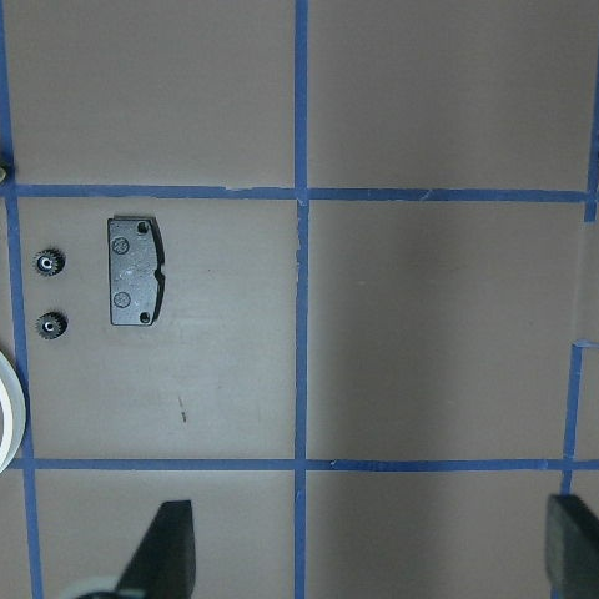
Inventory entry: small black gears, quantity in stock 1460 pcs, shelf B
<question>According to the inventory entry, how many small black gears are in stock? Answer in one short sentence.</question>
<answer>There are 1460 pcs of small black gears in stock.</answer>
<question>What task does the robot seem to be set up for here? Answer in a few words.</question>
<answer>Picking or sorting small parts</answer>
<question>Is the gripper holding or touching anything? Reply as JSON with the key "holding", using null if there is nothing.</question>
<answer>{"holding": null}</answer>
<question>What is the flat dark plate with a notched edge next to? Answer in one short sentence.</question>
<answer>It is next to two small black gears, which are on its left.</answer>
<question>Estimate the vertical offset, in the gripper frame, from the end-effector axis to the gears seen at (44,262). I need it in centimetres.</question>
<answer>5.6 centimeters up</answer>
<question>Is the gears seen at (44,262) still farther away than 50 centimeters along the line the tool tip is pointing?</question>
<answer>no</answer>
